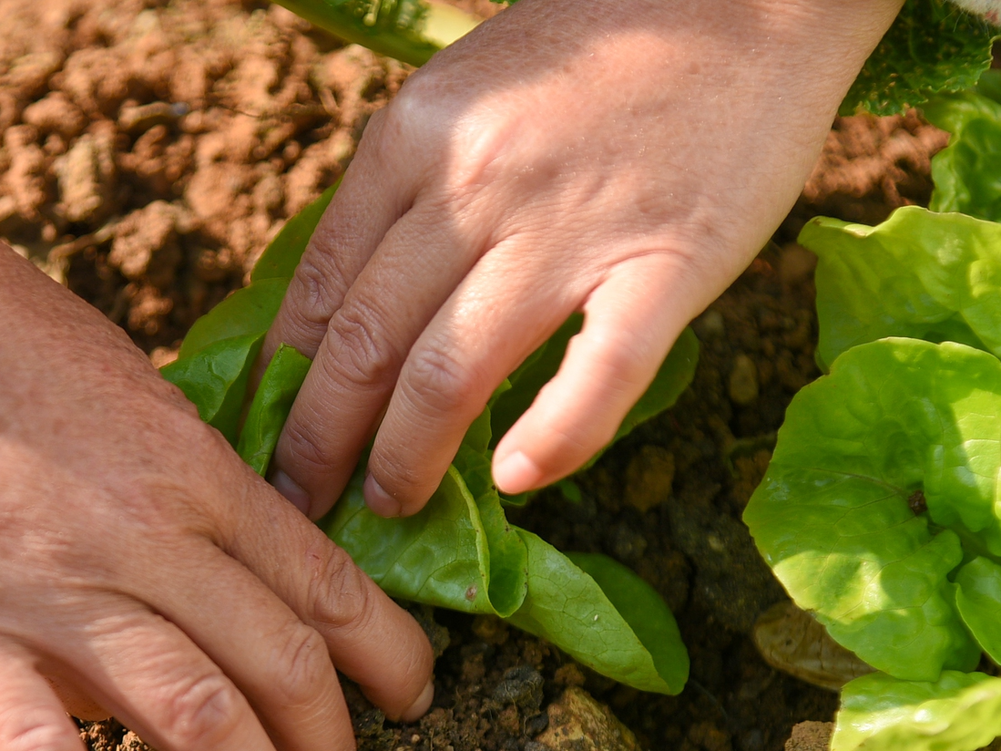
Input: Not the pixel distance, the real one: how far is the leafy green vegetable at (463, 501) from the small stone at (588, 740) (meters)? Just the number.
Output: 0.057
